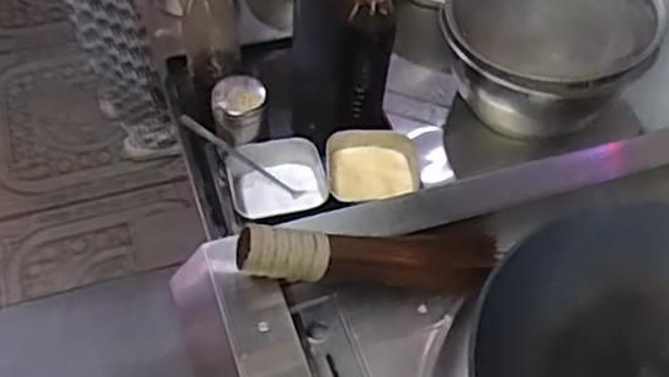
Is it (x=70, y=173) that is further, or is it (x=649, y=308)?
(x=70, y=173)

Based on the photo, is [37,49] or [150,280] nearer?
[150,280]

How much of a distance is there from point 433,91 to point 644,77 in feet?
0.918

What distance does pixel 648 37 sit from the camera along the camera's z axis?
908 millimetres

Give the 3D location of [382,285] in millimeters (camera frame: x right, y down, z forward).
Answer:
(50, 100, 769)

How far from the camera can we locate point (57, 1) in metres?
1.825

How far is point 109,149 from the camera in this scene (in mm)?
1785

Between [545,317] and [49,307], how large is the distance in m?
1.224

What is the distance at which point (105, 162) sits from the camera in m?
1.771

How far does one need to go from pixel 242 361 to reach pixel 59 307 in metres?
1.048

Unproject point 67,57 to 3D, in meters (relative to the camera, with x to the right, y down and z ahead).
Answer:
(-0.656, -0.322, 1.859)

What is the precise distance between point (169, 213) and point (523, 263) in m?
1.205

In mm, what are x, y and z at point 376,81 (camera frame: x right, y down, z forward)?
(51, -130, 915)

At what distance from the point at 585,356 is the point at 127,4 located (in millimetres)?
1071

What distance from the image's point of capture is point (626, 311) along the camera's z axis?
0.735 metres

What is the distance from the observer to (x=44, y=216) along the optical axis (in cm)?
170.9

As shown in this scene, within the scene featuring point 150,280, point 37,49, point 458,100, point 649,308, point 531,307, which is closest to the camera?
point 531,307

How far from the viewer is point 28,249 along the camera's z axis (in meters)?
1.625

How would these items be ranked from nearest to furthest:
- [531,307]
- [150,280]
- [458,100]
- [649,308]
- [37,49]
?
[531,307], [649,308], [458,100], [150,280], [37,49]

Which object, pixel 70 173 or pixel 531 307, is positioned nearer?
pixel 531 307

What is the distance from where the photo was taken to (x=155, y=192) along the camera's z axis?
5.755ft

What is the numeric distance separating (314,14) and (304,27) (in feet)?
0.102

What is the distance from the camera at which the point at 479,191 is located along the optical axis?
0.811m
